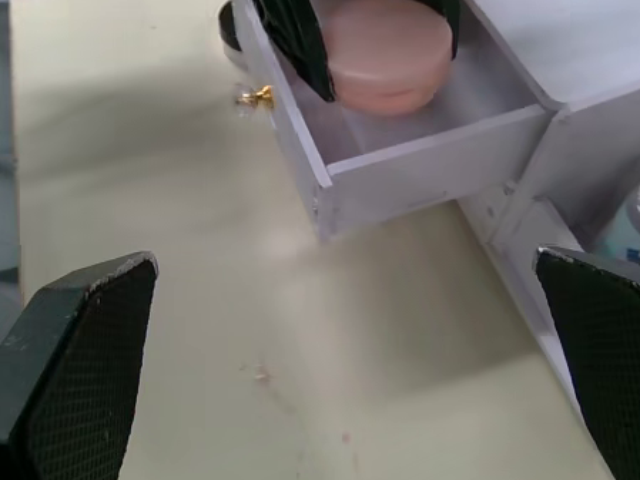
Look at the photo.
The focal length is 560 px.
Point (267, 295) closer than 200 millimetres to the lens?
Options: Yes | No
No

At what distance from the camera does the drawer knob at (258, 97) appear?
Options: 253 millimetres | 121 millimetres | 58 millimetres | 28 millimetres
253 millimetres

What's the depth of point (365, 143) in this frame?
Options: 555 millimetres | 272 millimetres | 133 millimetres | 65 millimetres
272 millimetres

Find the distance between point (40, 365) and the camera.
Options: 61 millimetres | 125 millimetres
61 millimetres

Taking 200 millimetres as the threshold, is point (60, 329) beyond it from the camera?
Options: Yes | No
No

How far back from the lens is point (632, 473)?
Options: 79 millimetres | 162 millimetres
79 millimetres

how far away is point (570, 86) from the camera in this shot
Options: 227 millimetres | 148 millimetres
227 millimetres

depth from camera for point (20, 375)
Options: 91 millimetres | 60 millimetres
60 millimetres

